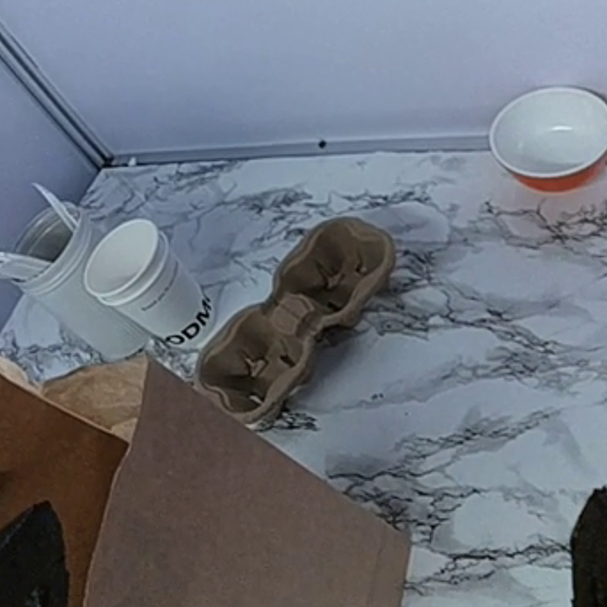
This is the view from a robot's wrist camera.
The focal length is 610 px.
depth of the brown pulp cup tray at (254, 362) 556 mm
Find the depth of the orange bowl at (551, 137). 553 mm
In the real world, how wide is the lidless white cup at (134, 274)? 73 mm
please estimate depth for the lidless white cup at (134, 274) 553 mm
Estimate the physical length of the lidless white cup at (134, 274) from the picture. 139 mm
